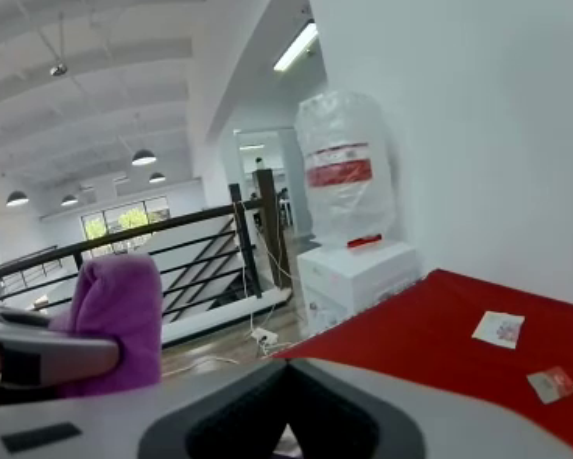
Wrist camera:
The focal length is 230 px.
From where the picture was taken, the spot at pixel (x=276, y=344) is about 1.65 meters away.
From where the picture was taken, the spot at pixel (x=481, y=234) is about 0.52 meters away.
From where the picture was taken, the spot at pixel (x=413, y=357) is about 0.37 meters away.
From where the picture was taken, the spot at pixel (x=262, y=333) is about 1.80 meters away.
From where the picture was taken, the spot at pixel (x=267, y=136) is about 4.52 meters away.
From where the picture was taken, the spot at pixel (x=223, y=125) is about 3.19 meters away.
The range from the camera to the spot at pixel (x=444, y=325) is 0.42 meters.
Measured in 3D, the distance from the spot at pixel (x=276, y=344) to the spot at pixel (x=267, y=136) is 3.97 meters.
